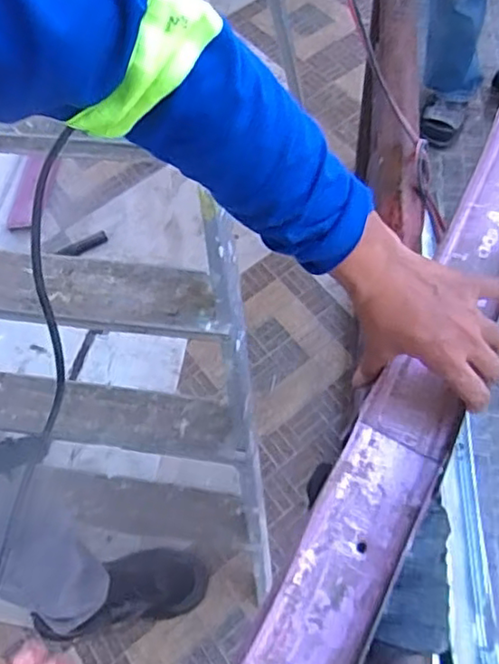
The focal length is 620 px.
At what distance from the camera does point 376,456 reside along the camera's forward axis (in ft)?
1.728

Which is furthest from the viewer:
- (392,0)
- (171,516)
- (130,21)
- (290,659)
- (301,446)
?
(301,446)

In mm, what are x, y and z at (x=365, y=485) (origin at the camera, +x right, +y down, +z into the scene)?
(92, 118, 519)

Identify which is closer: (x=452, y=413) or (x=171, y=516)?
(x=452, y=413)

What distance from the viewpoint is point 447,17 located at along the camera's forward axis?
1.466 m

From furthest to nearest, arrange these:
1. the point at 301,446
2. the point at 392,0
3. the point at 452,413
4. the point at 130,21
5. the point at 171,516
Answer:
the point at 301,446
the point at 171,516
the point at 392,0
the point at 452,413
the point at 130,21

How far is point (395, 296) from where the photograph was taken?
455 mm

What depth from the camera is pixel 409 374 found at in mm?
555

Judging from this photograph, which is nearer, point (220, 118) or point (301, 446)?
point (220, 118)

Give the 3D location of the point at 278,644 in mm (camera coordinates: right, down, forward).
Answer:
(20, 214, 479)

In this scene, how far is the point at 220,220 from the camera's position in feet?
2.009

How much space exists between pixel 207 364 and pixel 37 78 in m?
1.199

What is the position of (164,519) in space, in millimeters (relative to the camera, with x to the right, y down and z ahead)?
(-142, 304, 1099)

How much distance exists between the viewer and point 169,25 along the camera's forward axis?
0.285 meters

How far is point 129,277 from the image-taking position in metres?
0.746

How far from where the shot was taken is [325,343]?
4.727ft

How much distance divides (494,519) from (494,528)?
1.8 cm

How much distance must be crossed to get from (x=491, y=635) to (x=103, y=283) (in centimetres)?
91.9

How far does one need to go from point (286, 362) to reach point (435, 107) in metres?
0.880

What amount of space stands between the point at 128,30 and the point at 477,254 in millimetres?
437

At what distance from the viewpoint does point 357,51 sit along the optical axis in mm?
1848

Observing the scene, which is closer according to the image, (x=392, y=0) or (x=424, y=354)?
(x=424, y=354)

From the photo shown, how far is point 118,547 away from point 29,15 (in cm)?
114.3
